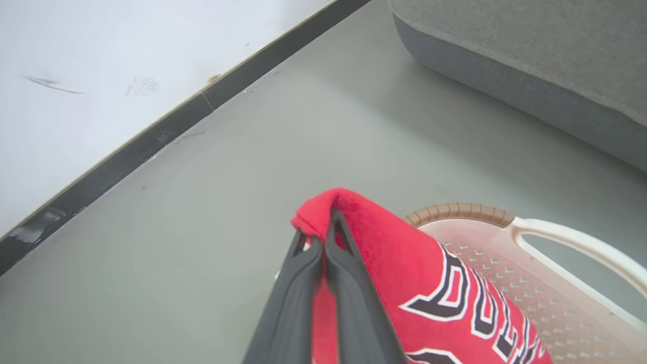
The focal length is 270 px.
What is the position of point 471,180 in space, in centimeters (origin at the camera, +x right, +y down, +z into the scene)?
(22.3, -0.2, 39.8)

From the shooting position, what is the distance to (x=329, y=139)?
0.472 meters

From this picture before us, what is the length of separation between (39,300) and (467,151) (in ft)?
2.309

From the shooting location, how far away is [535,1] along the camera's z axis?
10.09 inches

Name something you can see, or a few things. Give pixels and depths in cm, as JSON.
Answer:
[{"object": "white wall", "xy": [58, 69], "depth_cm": 34.7}, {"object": "dark skirting strip", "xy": [140, 146], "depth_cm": 48.5}]

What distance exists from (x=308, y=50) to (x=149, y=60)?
0.321 metres

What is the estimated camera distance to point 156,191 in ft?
1.522

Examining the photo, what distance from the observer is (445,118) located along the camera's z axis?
0.458 m

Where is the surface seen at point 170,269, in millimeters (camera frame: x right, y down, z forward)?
(-222, 127, 391)

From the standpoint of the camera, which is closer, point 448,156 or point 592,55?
point 592,55

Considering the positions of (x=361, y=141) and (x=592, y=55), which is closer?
(x=592, y=55)

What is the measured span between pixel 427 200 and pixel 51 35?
1.791 ft

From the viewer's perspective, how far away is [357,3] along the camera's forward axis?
0.647 m

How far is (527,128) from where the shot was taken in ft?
1.386

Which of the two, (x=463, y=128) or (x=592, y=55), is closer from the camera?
(x=592, y=55)

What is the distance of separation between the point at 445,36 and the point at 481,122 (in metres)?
0.166

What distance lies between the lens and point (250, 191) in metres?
0.439

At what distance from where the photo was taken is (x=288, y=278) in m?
0.070
